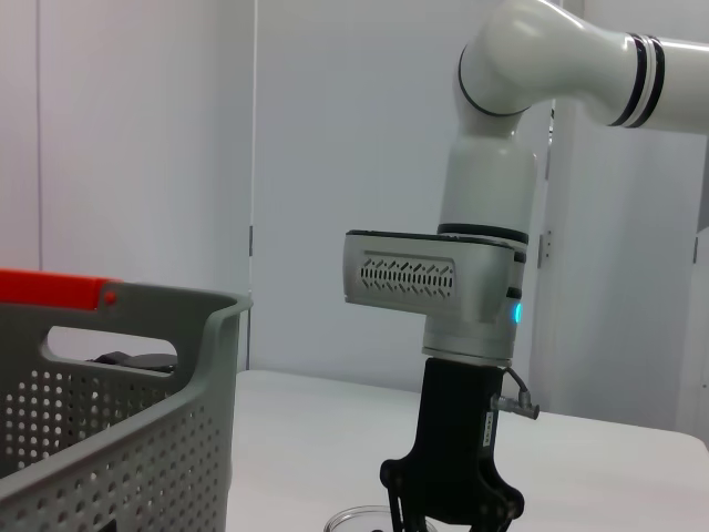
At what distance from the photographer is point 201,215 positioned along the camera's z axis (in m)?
0.826

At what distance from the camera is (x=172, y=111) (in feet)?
2.454

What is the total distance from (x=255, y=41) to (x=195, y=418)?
67.4 centimetres

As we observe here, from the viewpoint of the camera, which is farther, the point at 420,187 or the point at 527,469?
the point at 420,187

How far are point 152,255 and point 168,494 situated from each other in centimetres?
43.1

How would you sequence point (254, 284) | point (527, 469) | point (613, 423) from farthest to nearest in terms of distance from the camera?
point (254, 284), point (613, 423), point (527, 469)

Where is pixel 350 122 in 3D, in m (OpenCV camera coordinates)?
(0.005, -0.198, 0.900)

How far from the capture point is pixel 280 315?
967 millimetres

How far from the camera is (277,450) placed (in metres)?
0.690

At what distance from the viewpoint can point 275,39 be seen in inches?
35.92

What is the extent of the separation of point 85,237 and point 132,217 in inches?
2.78

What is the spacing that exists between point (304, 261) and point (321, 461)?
1.136 ft

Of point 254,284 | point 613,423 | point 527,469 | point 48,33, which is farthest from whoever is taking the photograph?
point 254,284

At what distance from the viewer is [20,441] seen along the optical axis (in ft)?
1.654

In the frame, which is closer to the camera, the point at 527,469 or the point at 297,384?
the point at 527,469

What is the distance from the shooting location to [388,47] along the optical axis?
34.36 inches

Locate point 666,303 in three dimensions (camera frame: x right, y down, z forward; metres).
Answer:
(0.413, 0.042, 0.881)

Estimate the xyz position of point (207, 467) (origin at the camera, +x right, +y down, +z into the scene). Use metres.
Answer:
(-0.080, 0.113, 0.390)

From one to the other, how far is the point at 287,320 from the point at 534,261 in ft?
1.148

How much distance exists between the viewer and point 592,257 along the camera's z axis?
34.73 inches

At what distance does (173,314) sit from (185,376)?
43mm

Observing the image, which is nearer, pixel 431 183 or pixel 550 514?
pixel 550 514

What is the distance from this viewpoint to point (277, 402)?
838mm
